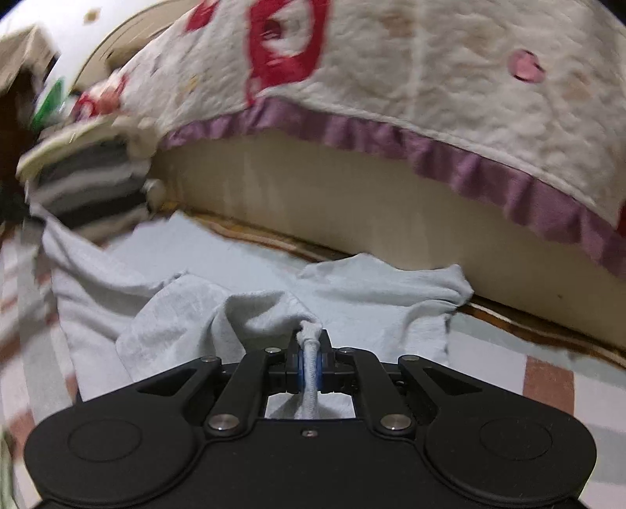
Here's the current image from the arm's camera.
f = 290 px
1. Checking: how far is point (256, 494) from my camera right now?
3.7cm
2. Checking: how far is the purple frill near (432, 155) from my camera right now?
27.6cm
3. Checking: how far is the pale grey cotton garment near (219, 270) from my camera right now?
41.6cm
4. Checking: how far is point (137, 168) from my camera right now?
59.0cm
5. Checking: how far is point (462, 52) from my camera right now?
19.9cm
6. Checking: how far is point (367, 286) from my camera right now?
33.3cm
